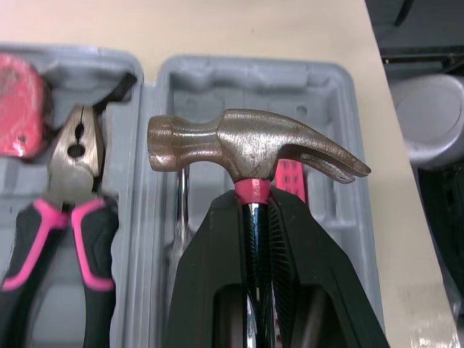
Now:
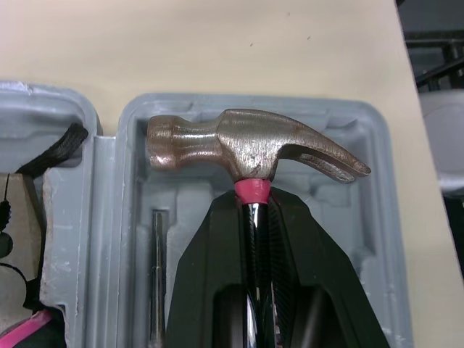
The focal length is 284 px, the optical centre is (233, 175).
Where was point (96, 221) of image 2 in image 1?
[141, 138]
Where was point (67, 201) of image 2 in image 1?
[121, 125]
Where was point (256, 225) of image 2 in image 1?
moved
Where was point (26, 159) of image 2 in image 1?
[92, 101]
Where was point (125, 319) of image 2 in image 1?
[160, 203]
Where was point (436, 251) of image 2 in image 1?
[396, 179]
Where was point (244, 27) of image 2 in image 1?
[248, 17]
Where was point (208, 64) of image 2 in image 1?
[221, 42]
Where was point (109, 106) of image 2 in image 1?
[148, 71]
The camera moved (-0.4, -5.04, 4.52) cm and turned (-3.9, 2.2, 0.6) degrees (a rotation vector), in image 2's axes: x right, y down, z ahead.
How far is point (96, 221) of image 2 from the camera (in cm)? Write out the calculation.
Same point in image 1: (141, 138)
Lens distortion: small
Corrected for the turn = (141, 138) rotated by (3.9, -2.2, -0.6) degrees = (127, 119)
Disparity in y = 119 − 221 = -102 px
Pixels from centre = 119 − 175 = -56 px
Depth = (focal length × move down − pixels from centre × move ahead) / disparity = (284 × (-5.04) − (-56) × 4.52) / (-102) = (-1431.36 − (-253.12)) / (-102) = -1178.24 / (-102) = 11.6 cm
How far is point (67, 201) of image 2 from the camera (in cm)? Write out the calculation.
Same point in image 1: (121, 125)
Lens distortion: small
Corrected for the turn = (121, 125) rotated by (3.9, -2.2, -0.6) degrees = (106, 105)
Disparity in y = 105 − 201 = -96 px
Pixels from centre = 105 − 175 = -70 px
Depth = (focal length × move down − pixels from centre × move ahead) / disparity = (284 × (-5.04) − (-70) × 4.52) / (-96) = (-1431.36 − (-316.4)) / (-96) = -1114.96 / (-96) = 11.6 cm
